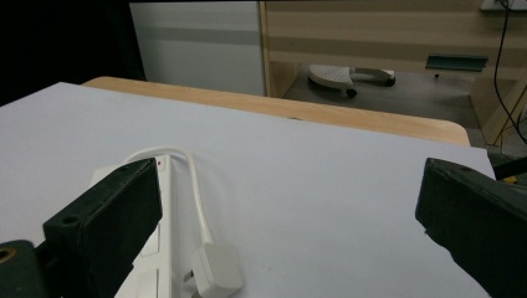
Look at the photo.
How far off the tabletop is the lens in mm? 211
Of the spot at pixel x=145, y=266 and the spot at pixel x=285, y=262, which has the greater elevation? spot at pixel x=145, y=266
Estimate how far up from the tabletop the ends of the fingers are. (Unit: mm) 140
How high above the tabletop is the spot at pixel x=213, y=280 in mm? 34
